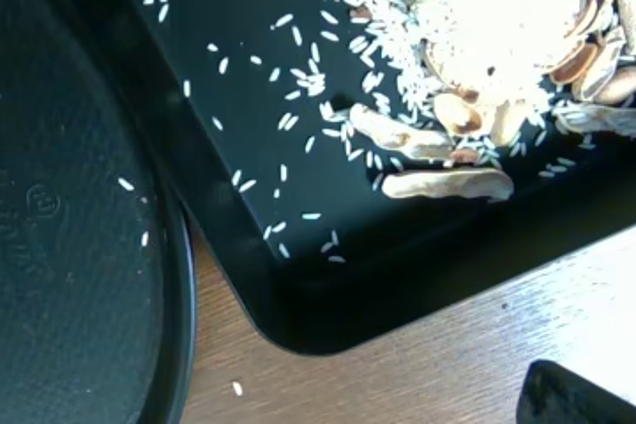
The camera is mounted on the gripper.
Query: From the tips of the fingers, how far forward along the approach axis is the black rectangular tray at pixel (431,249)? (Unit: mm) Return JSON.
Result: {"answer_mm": 119}
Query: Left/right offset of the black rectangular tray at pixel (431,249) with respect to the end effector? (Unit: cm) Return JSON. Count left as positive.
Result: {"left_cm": -7.2}
